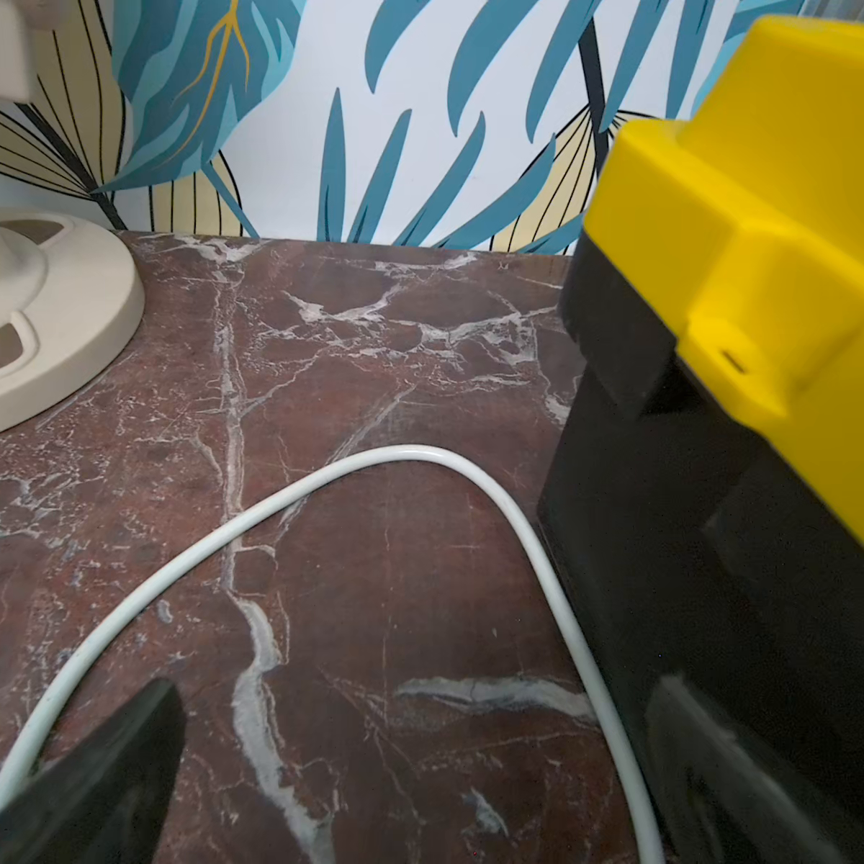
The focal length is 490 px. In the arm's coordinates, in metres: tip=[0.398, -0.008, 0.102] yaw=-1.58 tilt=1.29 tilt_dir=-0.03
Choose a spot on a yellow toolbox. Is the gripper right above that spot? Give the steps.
Yellow toolbox: at (859, 300)
Where the gripper would land: (395, 814)
Offset right in the image: about 0.066 m
Offset up in the image: about 0.036 m
Image right, in the arm's axes = (cos(yaw), sin(yaw)) = (cos(-1.58), sin(-1.58)) = (-0.009, -1.000)
Image up, in the arm's axes = (-sin(yaw), cos(yaw)) = (1.000, -0.009)
Move = offset right * image right + offset up * image up = 0.066 * (-0.009, -1.000) + 0.036 * (1.000, -0.009) = (0.035, -0.066) m
Target = tip + move = (0.398, -0.008) + (0.035, -0.066) = (0.433, -0.074) m
Distance to move = sqrt(0.035^2 + (-0.066)^2) = 0.075 m
Lined up (within 0.02 m)? 0.075 >= 0.02, so no
